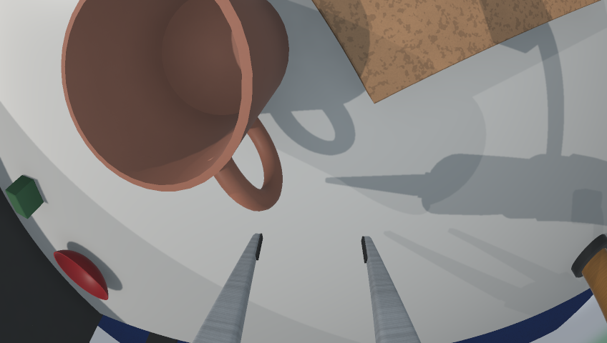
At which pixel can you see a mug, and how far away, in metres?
[177, 90], 0.142 metres

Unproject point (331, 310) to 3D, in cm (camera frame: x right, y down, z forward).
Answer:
(3.3, 16.8, 27.5)

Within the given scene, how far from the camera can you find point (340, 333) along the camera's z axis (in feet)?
1.034

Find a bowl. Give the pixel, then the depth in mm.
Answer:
(81, 275), 307 mm

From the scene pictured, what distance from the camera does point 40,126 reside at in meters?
0.165

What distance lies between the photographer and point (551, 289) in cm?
27.2

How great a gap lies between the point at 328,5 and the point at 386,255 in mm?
201

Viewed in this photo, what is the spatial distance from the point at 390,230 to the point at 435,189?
0.050 m

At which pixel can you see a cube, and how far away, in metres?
(24, 196), 0.193 metres

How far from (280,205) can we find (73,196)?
10.03 inches

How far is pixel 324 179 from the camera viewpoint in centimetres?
17.4

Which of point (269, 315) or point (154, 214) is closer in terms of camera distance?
point (154, 214)

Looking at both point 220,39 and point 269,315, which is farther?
point 269,315

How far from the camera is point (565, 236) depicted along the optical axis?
0.198 meters

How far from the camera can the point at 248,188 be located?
99 millimetres

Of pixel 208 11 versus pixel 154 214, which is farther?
pixel 154 214

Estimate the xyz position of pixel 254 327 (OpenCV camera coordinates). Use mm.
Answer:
(-72, 231, 323)

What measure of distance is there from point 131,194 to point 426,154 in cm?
24.8

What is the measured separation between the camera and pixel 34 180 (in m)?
0.211

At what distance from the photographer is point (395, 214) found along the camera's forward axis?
0.188 meters
